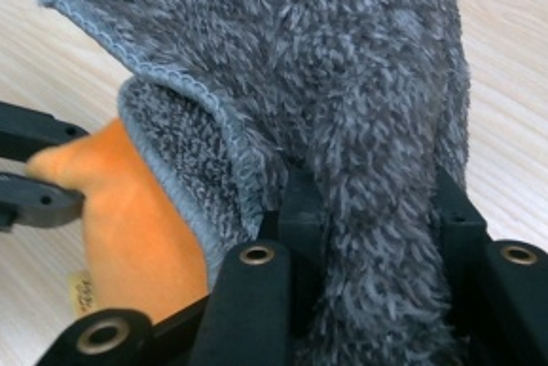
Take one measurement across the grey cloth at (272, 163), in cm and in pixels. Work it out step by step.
Actual span ≈ 13.2 cm
Opposite edges: (33, 163), (465, 163)
Span in the image = 465 - 33 = 432 px
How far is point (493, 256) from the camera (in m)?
0.071
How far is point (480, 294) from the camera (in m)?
0.070
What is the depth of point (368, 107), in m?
0.084
